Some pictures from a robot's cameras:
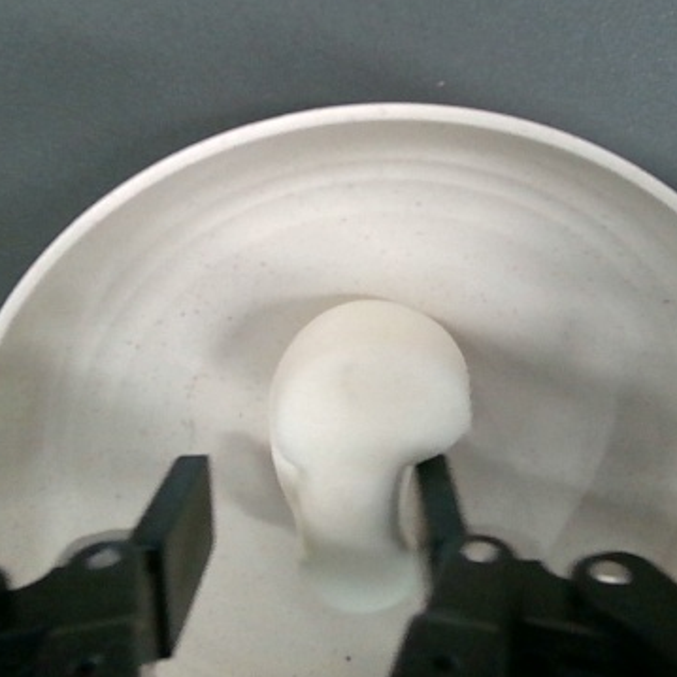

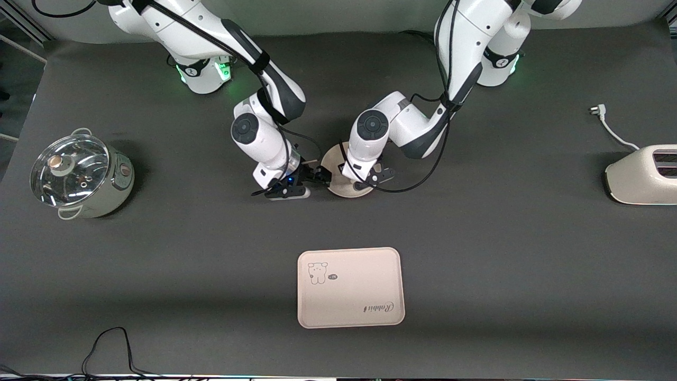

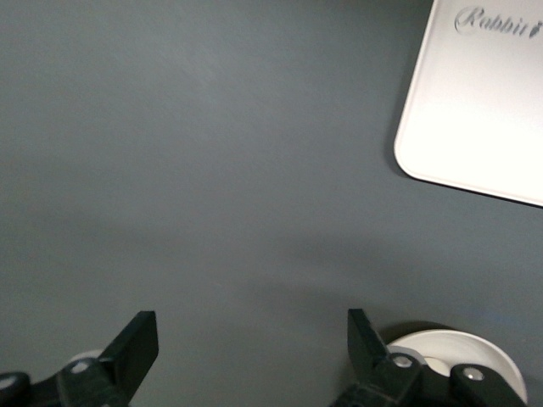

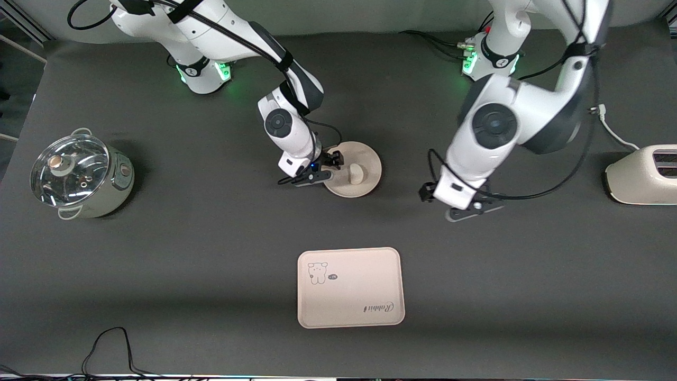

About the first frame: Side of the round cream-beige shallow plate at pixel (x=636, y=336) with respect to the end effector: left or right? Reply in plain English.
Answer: With respect to the fingers, the round cream-beige shallow plate at pixel (x=636, y=336) is located on the right.
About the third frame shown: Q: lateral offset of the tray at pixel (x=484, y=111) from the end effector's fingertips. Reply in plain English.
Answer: The left-right offset of the tray at pixel (x=484, y=111) with respect to the end effector is 23.5 centimeters right.
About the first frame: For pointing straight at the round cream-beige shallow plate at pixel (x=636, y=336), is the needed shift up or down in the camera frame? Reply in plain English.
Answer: Seen from the hand camera, aiming at the round cream-beige shallow plate at pixel (x=636, y=336) calls for a shift up.
